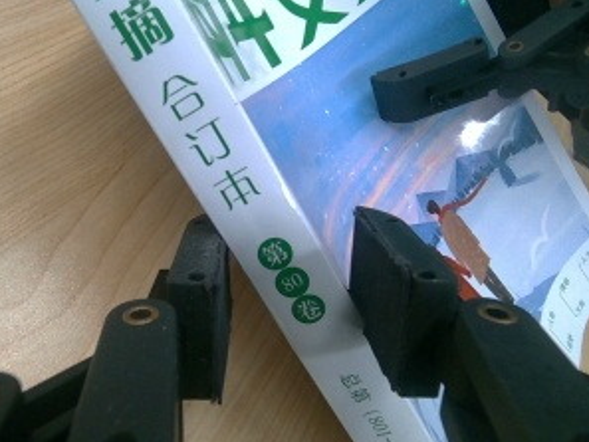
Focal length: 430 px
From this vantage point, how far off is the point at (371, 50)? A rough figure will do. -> Approximately 0.17 m.
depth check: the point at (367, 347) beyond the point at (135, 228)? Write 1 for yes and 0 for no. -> 0
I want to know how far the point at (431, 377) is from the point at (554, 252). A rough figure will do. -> Approximately 0.19 m.
